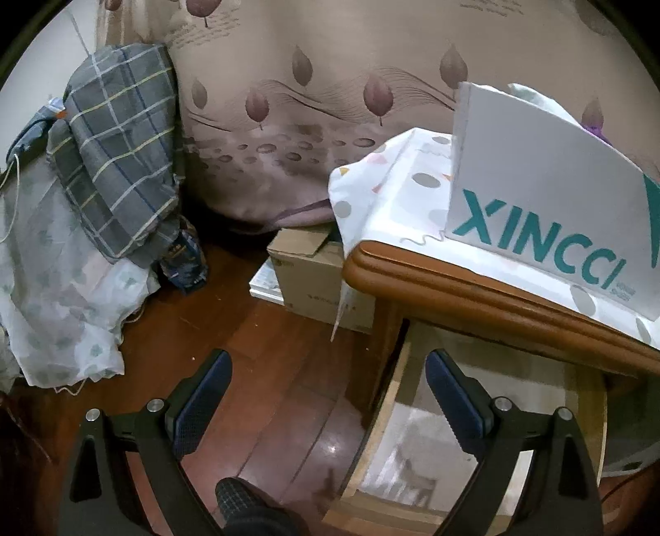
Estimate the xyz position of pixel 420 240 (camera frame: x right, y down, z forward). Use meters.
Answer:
(0.065, -0.028, 0.172)

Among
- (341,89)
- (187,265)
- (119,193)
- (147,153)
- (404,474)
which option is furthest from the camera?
(187,265)

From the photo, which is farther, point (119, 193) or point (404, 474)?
point (119, 193)

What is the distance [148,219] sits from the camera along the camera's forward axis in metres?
0.550

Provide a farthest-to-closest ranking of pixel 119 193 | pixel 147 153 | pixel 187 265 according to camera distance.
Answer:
pixel 187 265, pixel 147 153, pixel 119 193

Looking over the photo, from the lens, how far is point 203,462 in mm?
436

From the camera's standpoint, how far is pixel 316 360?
62.7 centimetres

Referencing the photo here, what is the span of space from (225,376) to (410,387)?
28.3 cm

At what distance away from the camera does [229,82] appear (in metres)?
0.417

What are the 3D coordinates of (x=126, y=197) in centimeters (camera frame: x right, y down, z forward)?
(-53.9, -22.1, 49.0)

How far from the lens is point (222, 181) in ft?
2.150

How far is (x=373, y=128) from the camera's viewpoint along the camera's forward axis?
17.37 inches

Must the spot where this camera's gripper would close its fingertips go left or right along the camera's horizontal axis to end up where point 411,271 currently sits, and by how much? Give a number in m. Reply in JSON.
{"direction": "right", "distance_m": 0.054}

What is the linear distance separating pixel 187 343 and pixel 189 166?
1.905 ft

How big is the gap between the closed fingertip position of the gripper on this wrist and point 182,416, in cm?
8.2

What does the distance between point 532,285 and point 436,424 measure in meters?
0.228

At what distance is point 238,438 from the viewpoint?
48.6cm

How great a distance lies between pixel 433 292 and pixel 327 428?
48.2 cm

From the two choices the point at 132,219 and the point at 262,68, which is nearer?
the point at 262,68

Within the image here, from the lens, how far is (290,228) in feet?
2.011

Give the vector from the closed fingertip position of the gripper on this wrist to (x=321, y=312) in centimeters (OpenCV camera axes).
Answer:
(-2.0, 5.0, 54.1)

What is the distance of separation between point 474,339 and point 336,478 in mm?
398

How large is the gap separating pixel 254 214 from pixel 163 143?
40.0cm

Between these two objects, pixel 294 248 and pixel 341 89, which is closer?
pixel 341 89

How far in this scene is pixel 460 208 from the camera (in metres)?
0.154

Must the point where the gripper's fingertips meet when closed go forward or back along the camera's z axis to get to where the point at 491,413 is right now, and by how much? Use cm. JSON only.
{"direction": "back", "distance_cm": 6.9}

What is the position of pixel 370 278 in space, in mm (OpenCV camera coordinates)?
(28, -1, 172)
